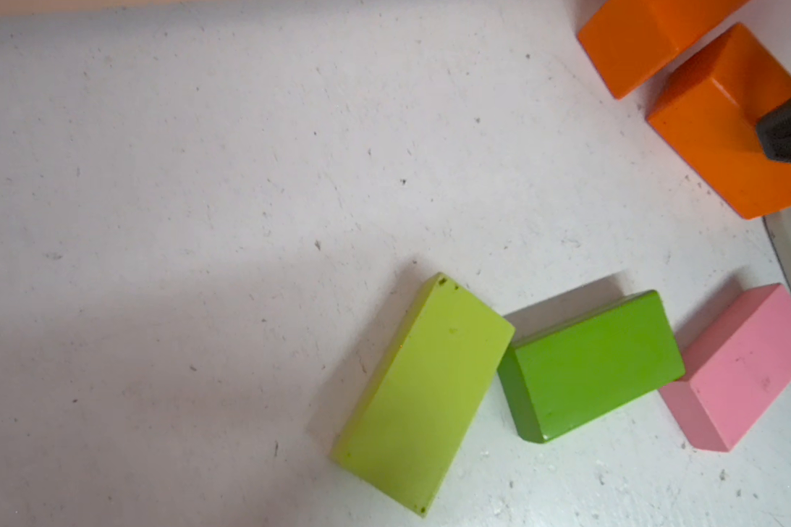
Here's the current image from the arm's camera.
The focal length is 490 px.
Query: What would you say the width of the green block at pixel (410,419) is? Use a full sentence.
Result: Edge to edge, the green block at pixel (410,419) spans 3.1 centimetres.
Query: Along its longest axis, how long is the green block at pixel (410,419)? Use a full sentence.
Result: The longest visible dimension of the green block at pixel (410,419) is 5.8 centimetres.
Query: what's the real distance the pink block at pixel (753,350) to the green block at pixel (410,419)
Use a full sentence.
Result: Measured point to point, the pink block at pixel (753,350) and the green block at pixel (410,419) are 12.9 centimetres apart.
Query: The pink block at pixel (753,350) or the green block at pixel (410,419): which one is farther away from the camera? Use a full sentence.
Result: Between the green block at pixel (410,419) and the pink block at pixel (753,350), the one that lies farther from the camera is the pink block.
